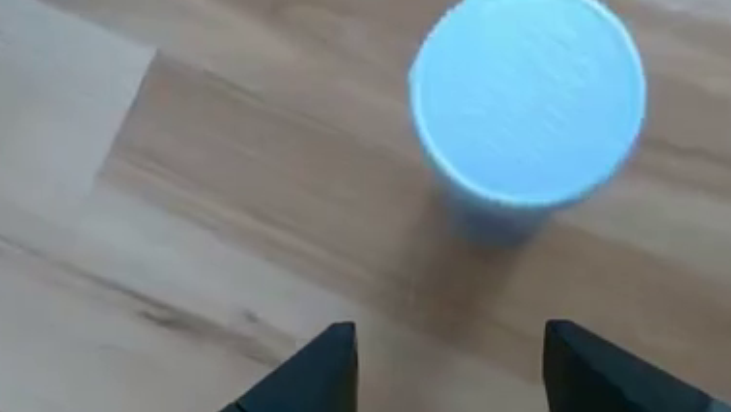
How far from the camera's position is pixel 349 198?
137 mm

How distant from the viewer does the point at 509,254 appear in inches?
5.11

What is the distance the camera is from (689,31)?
0.427 feet

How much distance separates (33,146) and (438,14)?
9.8 centimetres

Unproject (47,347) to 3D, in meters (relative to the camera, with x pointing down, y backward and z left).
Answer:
(0.032, -0.143, 0.071)

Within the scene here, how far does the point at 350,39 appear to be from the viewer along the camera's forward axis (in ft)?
0.465

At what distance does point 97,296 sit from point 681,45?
0.455 feet

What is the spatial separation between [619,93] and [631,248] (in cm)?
6.6

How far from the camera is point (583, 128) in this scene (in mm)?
69

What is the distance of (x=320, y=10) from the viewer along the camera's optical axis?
144mm

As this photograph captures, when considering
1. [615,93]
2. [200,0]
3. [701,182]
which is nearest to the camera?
[615,93]

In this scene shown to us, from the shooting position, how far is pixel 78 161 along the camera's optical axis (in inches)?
5.83

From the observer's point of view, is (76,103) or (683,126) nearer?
(683,126)

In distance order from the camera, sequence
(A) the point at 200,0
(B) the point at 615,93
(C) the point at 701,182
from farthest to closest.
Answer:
(A) the point at 200,0
(C) the point at 701,182
(B) the point at 615,93

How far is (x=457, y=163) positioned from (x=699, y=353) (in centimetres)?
8.3

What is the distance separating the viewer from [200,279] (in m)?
0.140

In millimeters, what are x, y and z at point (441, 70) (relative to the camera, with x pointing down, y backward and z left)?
(-15, -72, -9)

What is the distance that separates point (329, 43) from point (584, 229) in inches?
2.71

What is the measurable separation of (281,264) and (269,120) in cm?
3.2

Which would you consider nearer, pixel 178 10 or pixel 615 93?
pixel 615 93

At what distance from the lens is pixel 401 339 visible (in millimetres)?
131

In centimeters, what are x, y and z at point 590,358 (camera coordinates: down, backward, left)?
(2.2, -8.5, -3.2)

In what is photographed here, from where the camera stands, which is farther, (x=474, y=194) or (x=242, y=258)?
(x=242, y=258)
